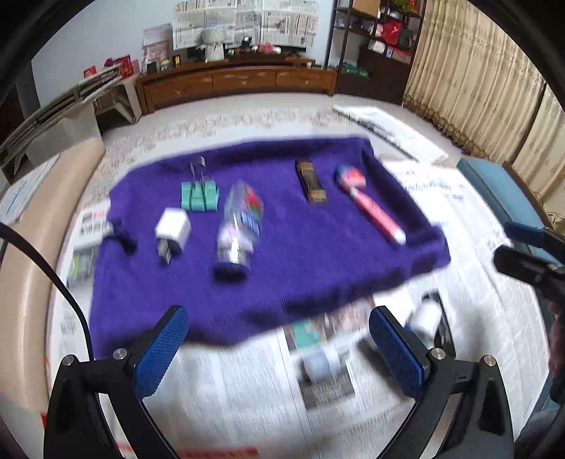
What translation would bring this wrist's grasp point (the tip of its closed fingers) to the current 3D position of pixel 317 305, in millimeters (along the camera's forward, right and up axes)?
(28, 29, -10)

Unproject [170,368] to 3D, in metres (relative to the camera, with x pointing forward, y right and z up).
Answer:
(0.138, -0.088, -0.099)

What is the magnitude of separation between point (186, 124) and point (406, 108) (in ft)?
9.341

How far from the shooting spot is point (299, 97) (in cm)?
163.2

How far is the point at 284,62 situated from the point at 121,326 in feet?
7.044

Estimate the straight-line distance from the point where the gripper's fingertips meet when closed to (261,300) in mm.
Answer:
16

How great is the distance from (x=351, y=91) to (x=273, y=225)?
2420mm

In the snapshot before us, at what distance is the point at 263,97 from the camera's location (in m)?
1.566

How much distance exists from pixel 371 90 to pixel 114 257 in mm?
2702

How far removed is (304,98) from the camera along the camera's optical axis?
1630 mm

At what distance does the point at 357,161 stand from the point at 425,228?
13.7 cm

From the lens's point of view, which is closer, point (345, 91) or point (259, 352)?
point (259, 352)

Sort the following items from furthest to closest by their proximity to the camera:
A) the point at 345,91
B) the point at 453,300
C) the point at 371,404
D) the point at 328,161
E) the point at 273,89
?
the point at 345,91, the point at 273,89, the point at 328,161, the point at 453,300, the point at 371,404

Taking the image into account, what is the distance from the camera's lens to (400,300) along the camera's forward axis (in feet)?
0.608

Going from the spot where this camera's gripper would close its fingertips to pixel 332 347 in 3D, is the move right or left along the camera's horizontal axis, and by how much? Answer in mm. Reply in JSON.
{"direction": "right", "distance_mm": 44}

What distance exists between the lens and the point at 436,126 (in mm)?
1742

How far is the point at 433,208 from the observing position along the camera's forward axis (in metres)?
0.267

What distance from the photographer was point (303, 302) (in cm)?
15.0

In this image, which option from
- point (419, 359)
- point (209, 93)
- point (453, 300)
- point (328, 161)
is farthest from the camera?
point (209, 93)

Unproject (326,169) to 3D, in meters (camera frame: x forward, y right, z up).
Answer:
(0.277, 0.064, 0.103)

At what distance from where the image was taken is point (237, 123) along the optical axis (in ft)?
1.206

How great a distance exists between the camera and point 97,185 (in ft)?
0.857

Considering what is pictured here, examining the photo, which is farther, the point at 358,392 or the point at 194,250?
the point at 194,250

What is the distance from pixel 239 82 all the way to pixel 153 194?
6.068ft

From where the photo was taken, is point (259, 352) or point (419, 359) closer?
point (419, 359)

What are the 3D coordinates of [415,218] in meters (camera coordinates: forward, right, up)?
(0.214, 0.157, 0.032)

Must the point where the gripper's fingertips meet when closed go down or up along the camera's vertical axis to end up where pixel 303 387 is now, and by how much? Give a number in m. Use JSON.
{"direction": "down", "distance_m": 0.074}
